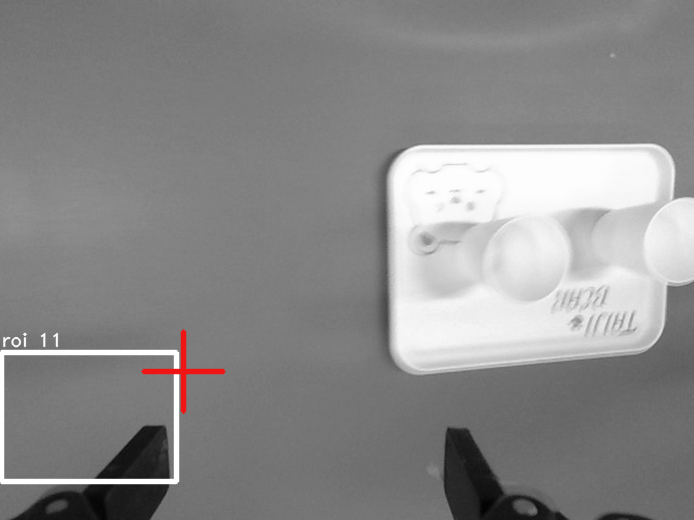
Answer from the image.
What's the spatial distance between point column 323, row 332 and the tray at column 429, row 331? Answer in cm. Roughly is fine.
11 cm
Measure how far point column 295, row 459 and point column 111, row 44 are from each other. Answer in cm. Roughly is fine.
41 cm
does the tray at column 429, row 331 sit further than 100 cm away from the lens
No
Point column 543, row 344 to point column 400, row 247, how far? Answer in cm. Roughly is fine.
19 cm
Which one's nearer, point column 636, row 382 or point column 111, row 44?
Point column 111, row 44
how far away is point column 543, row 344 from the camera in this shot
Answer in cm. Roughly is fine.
50 cm
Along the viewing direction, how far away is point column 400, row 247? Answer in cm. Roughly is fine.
46 cm
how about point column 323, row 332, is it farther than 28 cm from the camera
Yes
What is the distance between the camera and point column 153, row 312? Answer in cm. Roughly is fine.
42 cm
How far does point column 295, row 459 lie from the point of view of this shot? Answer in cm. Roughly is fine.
46 cm
